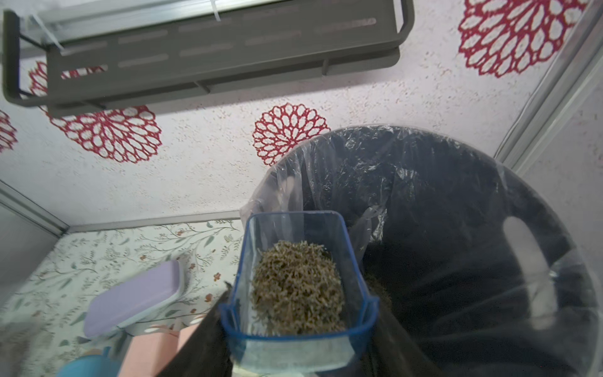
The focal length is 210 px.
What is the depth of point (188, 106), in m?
0.401
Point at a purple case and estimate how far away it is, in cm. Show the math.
Pixel: (122, 305)
Endpoints: (123, 282), (141, 318)
Apparent span = sqrt((141 - 123)^2 + (318 - 282)^2) = 40 px
Actual span ≈ 7.7 cm
Distance from the camera = focal length * actual span / apparent span = 210 * 7.7 / 40 = 40.4 cm
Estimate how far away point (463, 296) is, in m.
0.189
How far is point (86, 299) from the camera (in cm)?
46.7
